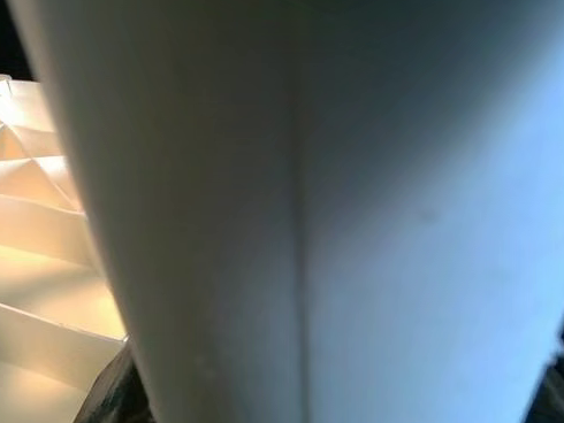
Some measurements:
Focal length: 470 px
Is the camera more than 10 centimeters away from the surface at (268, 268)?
no
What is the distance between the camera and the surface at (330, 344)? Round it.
5 centimeters.
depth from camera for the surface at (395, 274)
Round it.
Depth: 5 centimeters.
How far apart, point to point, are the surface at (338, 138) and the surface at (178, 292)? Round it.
Looks like 3 centimeters.
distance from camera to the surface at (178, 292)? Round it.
The depth is 6 centimeters.
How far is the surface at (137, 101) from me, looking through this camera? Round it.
About 5 centimeters from the camera.
